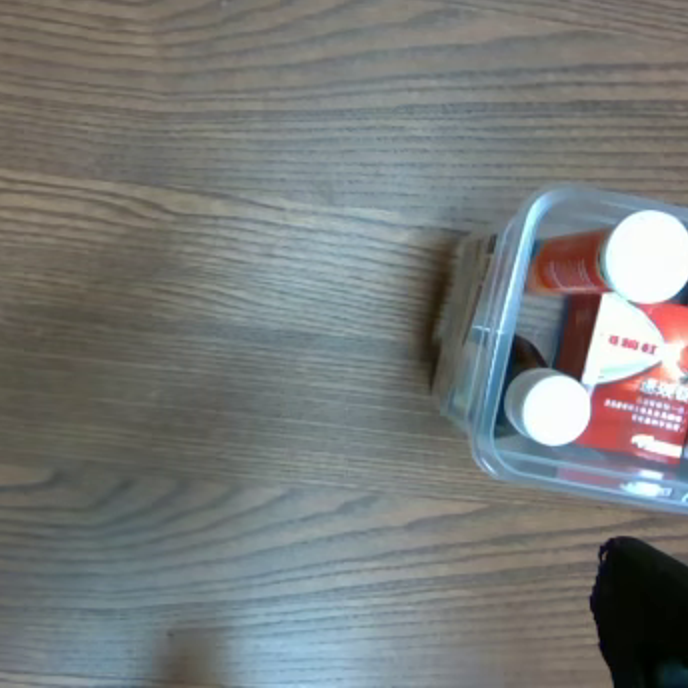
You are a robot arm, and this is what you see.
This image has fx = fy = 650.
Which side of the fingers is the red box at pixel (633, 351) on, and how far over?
right 18.9 cm
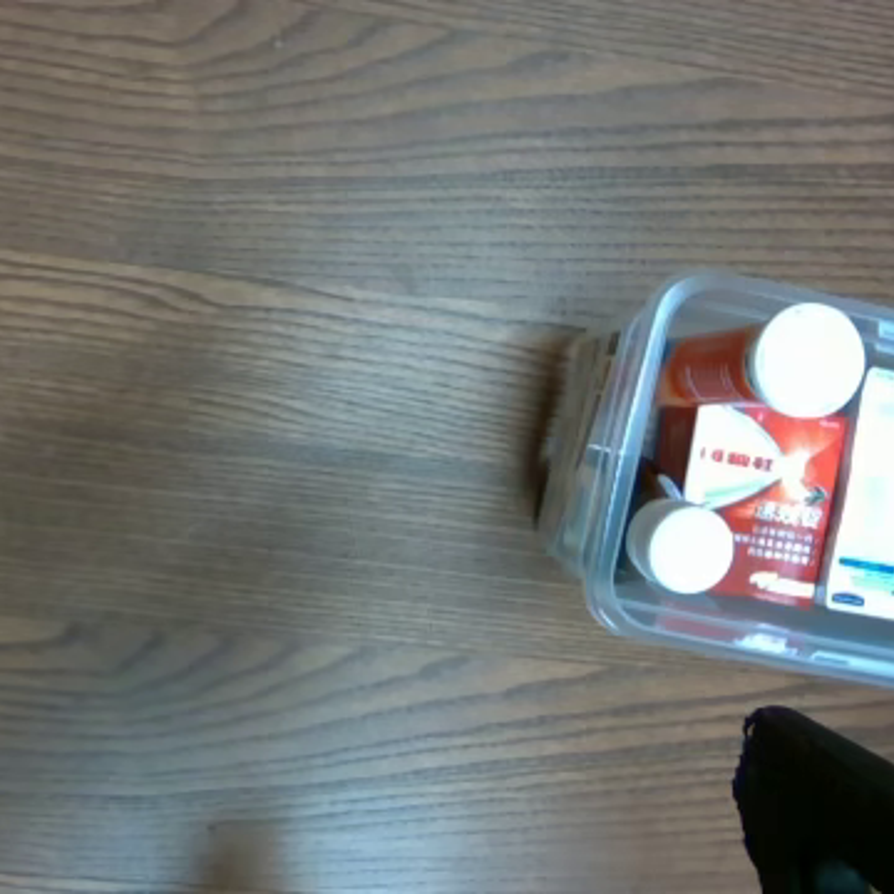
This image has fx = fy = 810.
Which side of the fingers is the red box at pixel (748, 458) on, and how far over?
right 17.2 cm
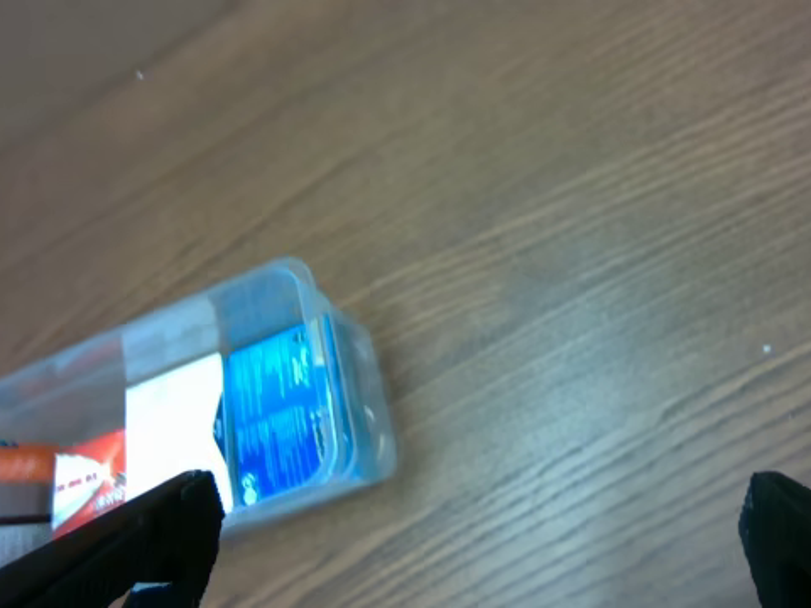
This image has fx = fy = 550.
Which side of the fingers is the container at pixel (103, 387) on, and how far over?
left 26.6 cm
